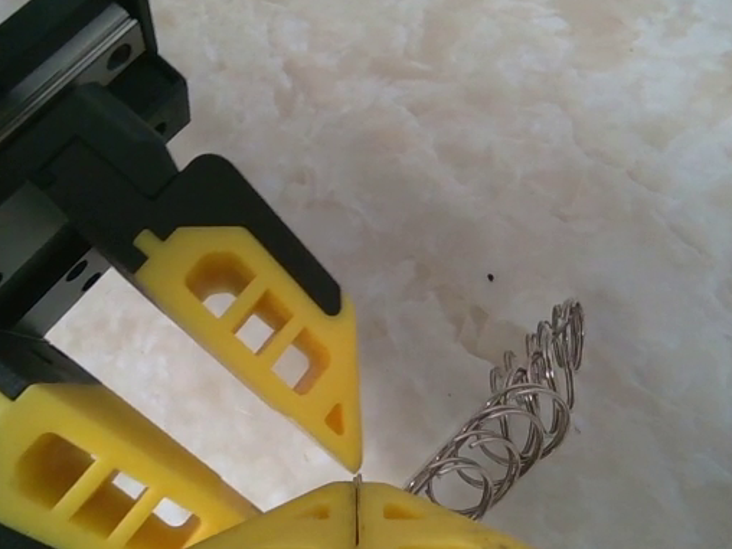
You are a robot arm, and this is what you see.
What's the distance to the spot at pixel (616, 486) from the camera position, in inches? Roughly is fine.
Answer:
9
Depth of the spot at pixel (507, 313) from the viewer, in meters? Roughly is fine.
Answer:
0.27
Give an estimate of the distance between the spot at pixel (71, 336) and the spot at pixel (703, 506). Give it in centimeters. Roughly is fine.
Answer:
31
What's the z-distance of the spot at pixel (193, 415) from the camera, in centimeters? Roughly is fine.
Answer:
27
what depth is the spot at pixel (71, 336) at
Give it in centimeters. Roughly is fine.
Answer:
30
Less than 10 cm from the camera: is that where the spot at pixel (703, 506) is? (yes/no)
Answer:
no
